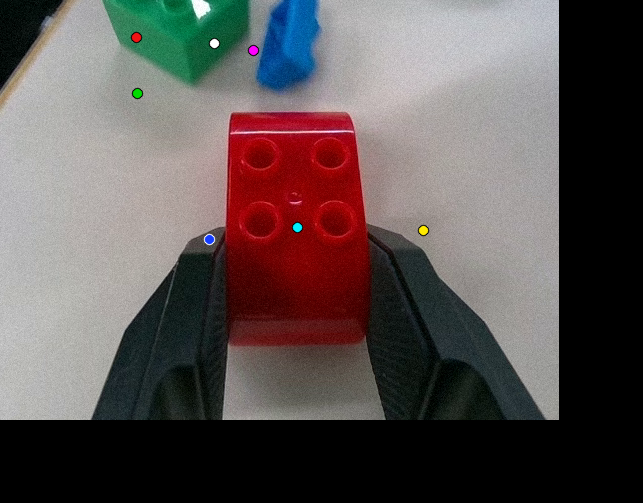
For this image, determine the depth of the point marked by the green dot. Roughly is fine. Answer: 12 centimetres
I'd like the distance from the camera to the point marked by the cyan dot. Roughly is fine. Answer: 8 centimetres
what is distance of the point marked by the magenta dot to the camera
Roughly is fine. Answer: 13 centimetres
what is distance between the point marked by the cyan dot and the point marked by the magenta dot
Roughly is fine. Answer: 7 centimetres
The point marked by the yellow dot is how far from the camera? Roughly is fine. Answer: 11 centimetres
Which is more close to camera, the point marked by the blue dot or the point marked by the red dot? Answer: The point marked by the blue dot
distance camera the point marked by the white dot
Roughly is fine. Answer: 12 centimetres
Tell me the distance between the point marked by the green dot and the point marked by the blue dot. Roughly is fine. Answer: 7 centimetres
